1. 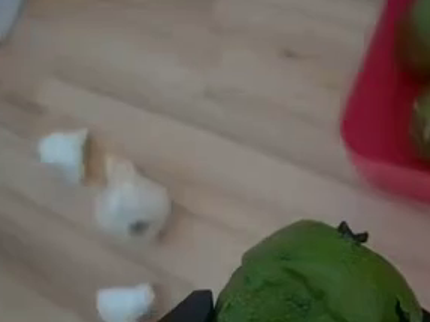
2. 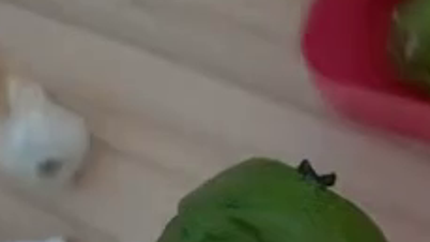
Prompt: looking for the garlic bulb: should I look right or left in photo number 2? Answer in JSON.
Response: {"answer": "left"}

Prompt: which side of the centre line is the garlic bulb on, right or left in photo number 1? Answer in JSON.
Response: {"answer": "left"}

